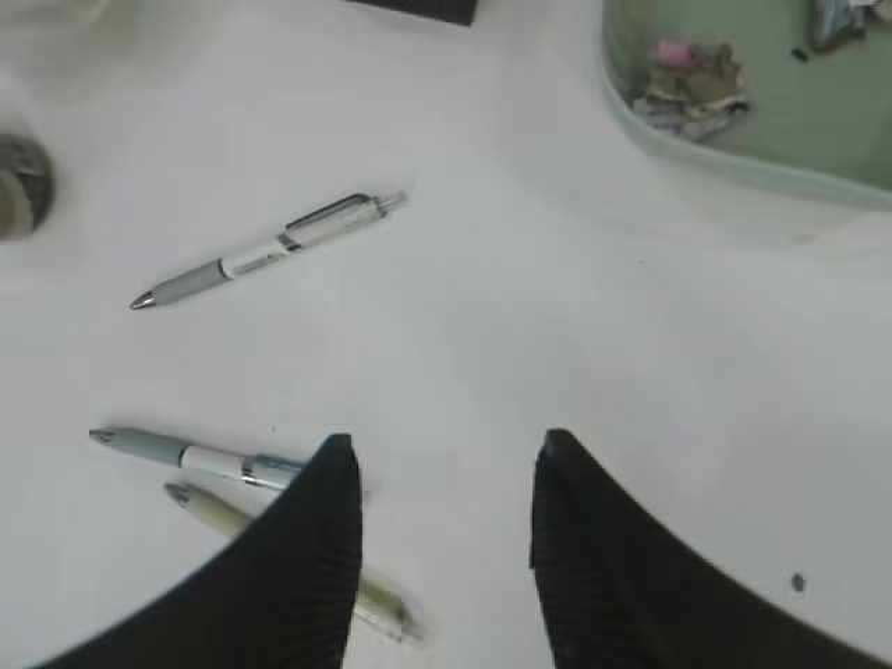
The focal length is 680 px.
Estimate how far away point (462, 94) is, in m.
0.311
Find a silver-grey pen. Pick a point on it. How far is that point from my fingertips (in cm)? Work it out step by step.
Where the fingertips would meet: pixel (442, 451), depth: about 12.1 cm
Silver-grey pen: pixel (360, 209), depth: about 31.9 cm
Ahead = object depth - fingertip depth = 31.9 - 12.1 = 19.8 cm
Right of the fingertips: about -4.0 cm
Down from the fingertips: about -7.1 cm
Distance = sqrt(ahead^2 + right^2 + down^2) = sqrt(19.8^2 + (-4.0)^2 + (-7.1)^2) = 21.4 cm
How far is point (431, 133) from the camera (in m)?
0.315
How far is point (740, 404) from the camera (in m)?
0.293
